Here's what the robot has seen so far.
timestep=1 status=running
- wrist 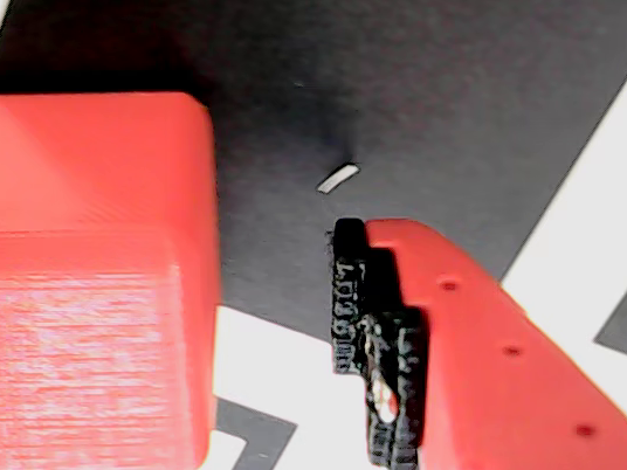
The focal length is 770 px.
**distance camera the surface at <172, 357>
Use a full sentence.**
The camera is separated from the surface at <172, 357> by 4.8 cm.

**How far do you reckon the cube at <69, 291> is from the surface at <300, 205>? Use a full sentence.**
Going straight from the cube at <69, 291> to the surface at <300, 205> covers 2.1 cm.

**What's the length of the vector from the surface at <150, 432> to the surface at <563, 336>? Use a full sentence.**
A straight line from the surface at <150, 432> to the surface at <563, 336> would be 3.7 cm long.

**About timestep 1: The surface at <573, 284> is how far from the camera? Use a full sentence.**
The z-distance from the camera to the surface at <573, 284> is 6.4 cm.

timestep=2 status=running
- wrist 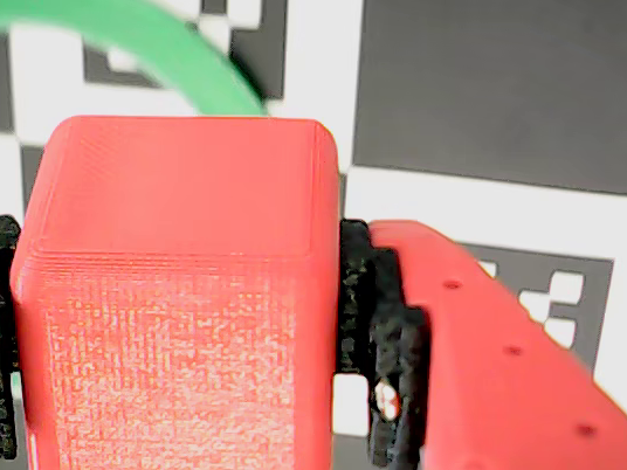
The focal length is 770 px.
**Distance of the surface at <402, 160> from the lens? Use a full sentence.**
In camera coordinates, the surface at <402, 160> has a depth of 16.7 cm.

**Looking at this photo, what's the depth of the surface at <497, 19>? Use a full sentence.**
The range from the camera to the surface at <497, 19> is 15.4 cm.

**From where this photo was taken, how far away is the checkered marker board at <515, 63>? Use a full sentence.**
The camera sees the checkered marker board at <515, 63> at a depth of 15.8 cm.

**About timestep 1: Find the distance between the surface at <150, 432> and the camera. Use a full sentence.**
The z-distance from the camera to the surface at <150, 432> is 5.1 cm.

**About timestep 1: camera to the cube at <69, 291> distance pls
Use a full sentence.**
The camera's distance to the cube at <69, 291> comes out to 4.6 cm.

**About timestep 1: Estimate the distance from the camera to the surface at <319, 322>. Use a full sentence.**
The distance between the lens and the surface at <319, 322> is 6.6 cm.

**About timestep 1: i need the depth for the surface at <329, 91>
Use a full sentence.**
The camera depth at the surface at <329, 91> is 5.7 cm.

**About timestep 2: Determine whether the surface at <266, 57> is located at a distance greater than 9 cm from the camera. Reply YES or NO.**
YES

